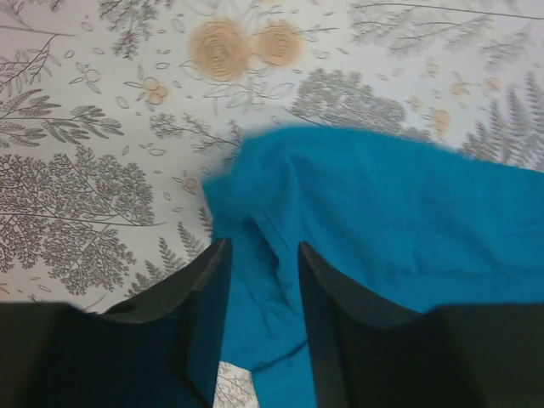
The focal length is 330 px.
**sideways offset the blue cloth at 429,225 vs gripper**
Close to 13.2 cm to the right.

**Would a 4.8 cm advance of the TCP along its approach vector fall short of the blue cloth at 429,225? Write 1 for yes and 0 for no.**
1

